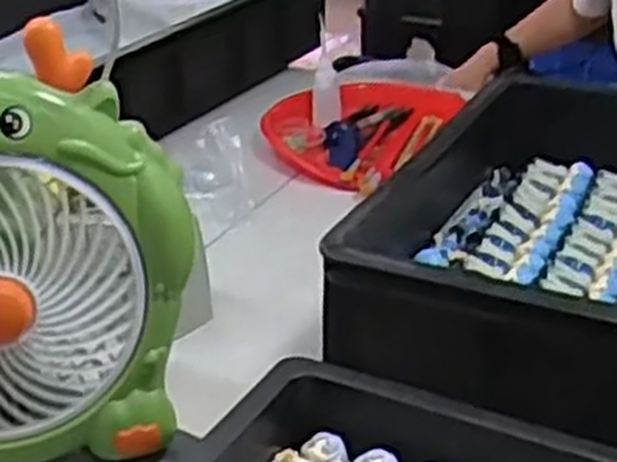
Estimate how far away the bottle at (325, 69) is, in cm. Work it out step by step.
Edge pixels: (322, 12), (321, 131)
Actual size: about 14.1 cm
Size in pixels = sqrt((322 - 321)^2 + (131 - 12)^2) = 119 px
Focal length: about 980 px
Distance = focal length * actual size / size in pixels = 980 * 14.1 / 119 = 116.1 cm
